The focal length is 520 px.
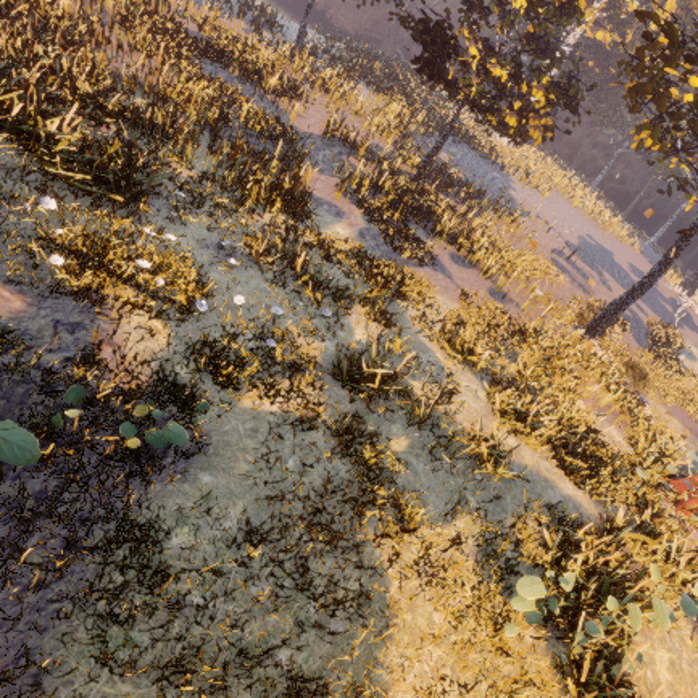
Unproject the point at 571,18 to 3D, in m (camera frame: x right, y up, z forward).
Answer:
(9.18, 13.50, 20.65)

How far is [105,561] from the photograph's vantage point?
22.0 ft

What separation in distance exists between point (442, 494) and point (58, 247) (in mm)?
8819

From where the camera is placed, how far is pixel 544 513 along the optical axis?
36.9 feet

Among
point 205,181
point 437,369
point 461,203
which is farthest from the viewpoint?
point 461,203

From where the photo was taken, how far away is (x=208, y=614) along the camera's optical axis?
712 centimetres

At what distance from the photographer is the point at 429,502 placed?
9977 millimetres

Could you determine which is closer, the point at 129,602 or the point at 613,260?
the point at 129,602

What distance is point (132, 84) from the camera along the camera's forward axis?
18.5 meters

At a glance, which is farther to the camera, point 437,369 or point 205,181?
point 205,181

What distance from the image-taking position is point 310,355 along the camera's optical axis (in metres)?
12.0

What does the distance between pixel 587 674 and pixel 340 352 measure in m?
8.12

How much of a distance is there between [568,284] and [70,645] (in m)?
26.7

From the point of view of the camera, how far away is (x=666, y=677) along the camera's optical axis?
9.34 metres

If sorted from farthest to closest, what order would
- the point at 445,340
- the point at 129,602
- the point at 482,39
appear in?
the point at 482,39 > the point at 445,340 > the point at 129,602

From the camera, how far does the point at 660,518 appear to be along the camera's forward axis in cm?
1284

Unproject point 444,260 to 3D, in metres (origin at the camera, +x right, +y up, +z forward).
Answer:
(4.08, 3.69, 21.36)

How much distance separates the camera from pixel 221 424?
940 centimetres

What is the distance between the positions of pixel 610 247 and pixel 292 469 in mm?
40545

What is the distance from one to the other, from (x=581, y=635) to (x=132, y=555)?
672cm

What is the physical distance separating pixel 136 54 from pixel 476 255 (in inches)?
608

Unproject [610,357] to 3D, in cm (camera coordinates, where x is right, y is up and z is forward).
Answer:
(1195, -36, 2216)

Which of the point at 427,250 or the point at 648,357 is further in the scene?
the point at 648,357
